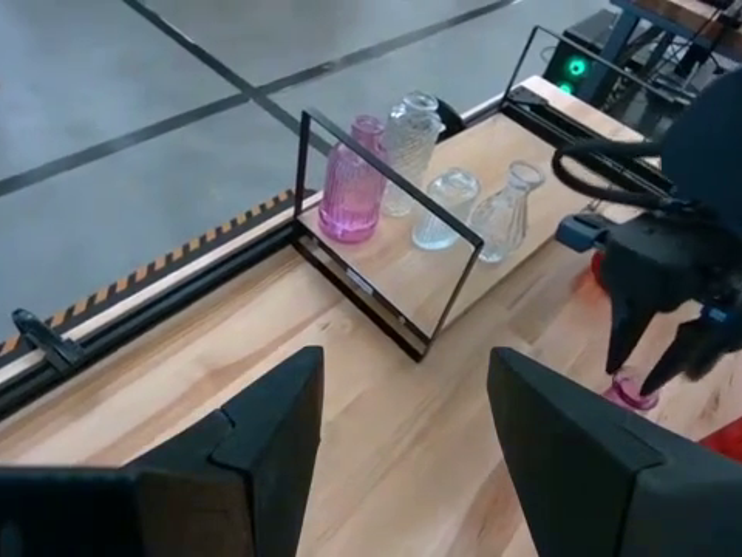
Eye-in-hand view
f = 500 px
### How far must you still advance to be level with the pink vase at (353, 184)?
about 38.8 centimetres

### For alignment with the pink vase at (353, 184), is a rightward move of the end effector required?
no

